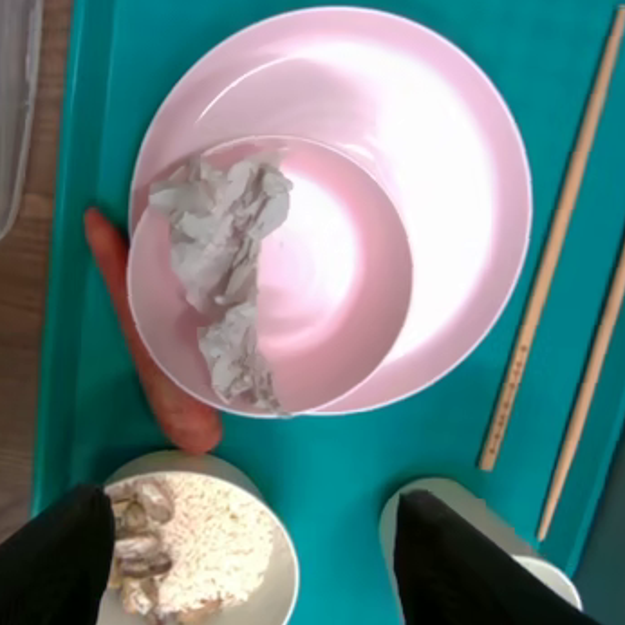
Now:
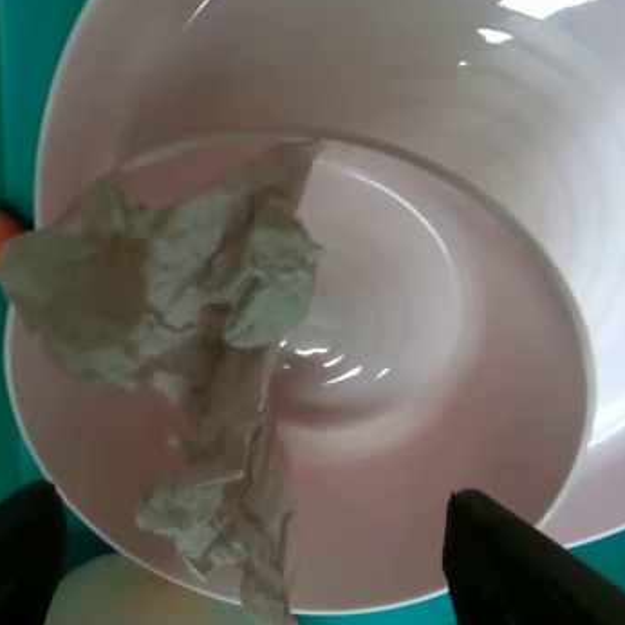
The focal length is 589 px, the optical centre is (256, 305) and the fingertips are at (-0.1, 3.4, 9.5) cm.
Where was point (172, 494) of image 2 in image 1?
[220, 329]
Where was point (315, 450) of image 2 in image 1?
[275, 350]
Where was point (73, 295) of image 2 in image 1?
[187, 205]
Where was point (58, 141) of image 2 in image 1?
[150, 151]
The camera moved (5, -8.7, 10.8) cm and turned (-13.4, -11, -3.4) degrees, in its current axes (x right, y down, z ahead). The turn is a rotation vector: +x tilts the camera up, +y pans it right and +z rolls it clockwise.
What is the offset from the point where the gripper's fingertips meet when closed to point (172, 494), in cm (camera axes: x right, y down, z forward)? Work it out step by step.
In image 1: (220, 329)
Lens distortion: small
With the camera's turn undone = (220, 329) rotated by (13.4, 11, 3.4) degrees = (337, 190)
Parallax in y = 190 − 494 = -304 px
Pixels from centre = 190 − 305 = -115 px
Depth = (focal length × move down − pixels from centre × move ahead) / parallax = (589 × (-8.7) − (-115) × 10.8) / (-304) = (-5124.3 − (-1242)) / (-304) = -3882.3 / (-304) = 12.8 cm
Right of the camera = (x − centre x) × depth / focal length = (172 − 256) × 12.8 / 589 = -1.8 cm
Down from the camera = (y − centre y) × depth / focal length = (494 − 305) × 12.8 / 589 = 4.1 cm
Offset = (right, down, depth) − fingertips = (-1.8, 4.1, 12.8) − (-0.1, 3.4, 9.5) = (-1.7, 0.7, 3.3) cm
Would the fingertips close on that exact spot? no
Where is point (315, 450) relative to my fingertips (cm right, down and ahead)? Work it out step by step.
In image 1: (275, 350)
Lens distortion: small
With the camera's turn undone = (275, 350) rotated by (13.4, 11, 3.4) degrees = (393, 215)
Parallax in y = 215 − 450 = -235 px
Pixels from centre = 215 − 305 = -90 px
Depth = (focal length × move down − pixels from centre × move ahead) / parallax = (589 × (-8.7) − (-90) × 10.8) / (-235) = (-5124.3 − (-972)) / (-235) = -4152.3 / (-235) = 17.7 cm
Right of the camera = (x − centre x) × depth / focal length = (315 − 256) × 17.7 / 589 = 1.8 cm
Down from the camera = (y − centre y) × depth / focal length = (450 − 305) × 17.7 / 589 = 4.4 cm
Offset = (right, down, depth) − fingertips = (1.8, 4.4, 17.7) − (-0.1, 3.4, 9.5) = (1.9, 1.0, 8.2) cm
Would the fingertips close on that exact spot? no
